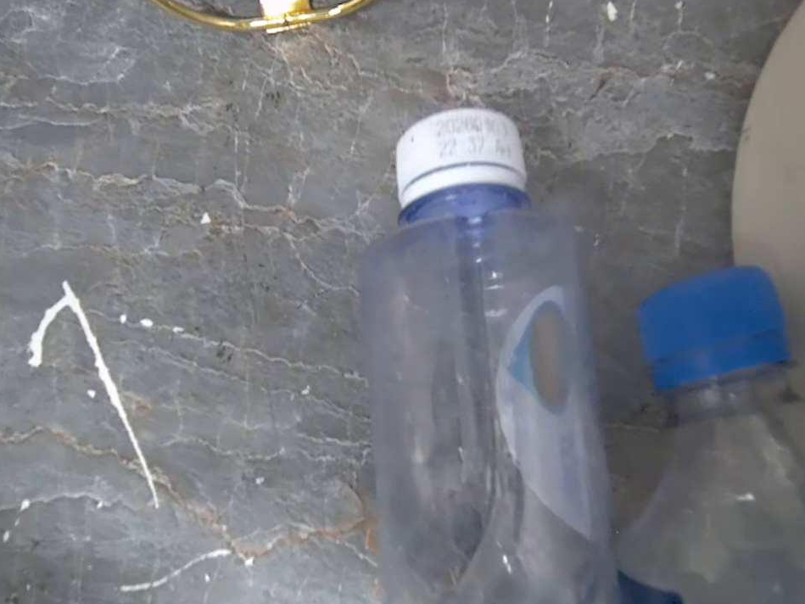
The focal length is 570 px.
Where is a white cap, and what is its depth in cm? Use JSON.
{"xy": [460, 147], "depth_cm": 13.0}
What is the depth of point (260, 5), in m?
0.18
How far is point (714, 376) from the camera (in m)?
0.12
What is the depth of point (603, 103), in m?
0.18
